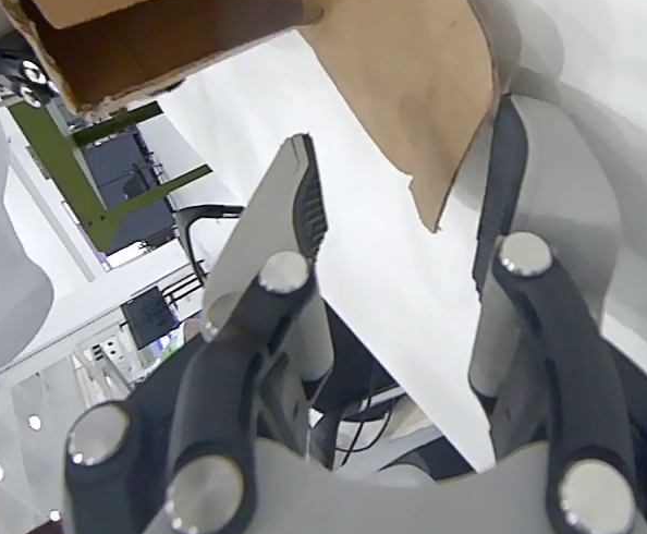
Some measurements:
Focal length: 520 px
Please report the distance between the lens and the point at [86, 80]. Spell it out. Answer: Six inches
Please report the distance between the lens and the point at [559, 240]. Spell it out. Answer: Three inches
Please report the distance between the lens and the point at [119, 325]. Spell it out. Answer: Two hundred thirty-nine inches
